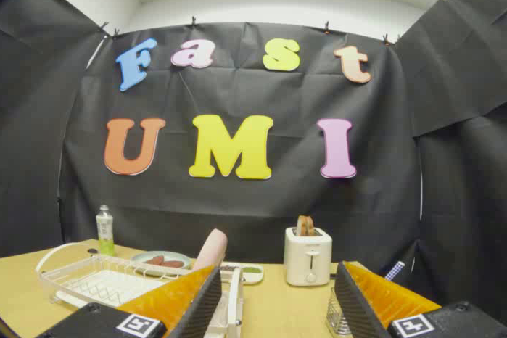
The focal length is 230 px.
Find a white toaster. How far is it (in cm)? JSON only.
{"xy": [307, 256], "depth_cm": 59.0}
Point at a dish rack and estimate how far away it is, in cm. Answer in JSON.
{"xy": [101, 281], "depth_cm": 39.4}
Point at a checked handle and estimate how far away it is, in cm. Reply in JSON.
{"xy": [394, 270], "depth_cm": 33.8}
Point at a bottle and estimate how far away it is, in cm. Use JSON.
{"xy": [104, 229], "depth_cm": 58.4}
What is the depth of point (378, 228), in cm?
98.1
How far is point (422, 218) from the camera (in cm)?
94.5
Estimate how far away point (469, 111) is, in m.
0.65
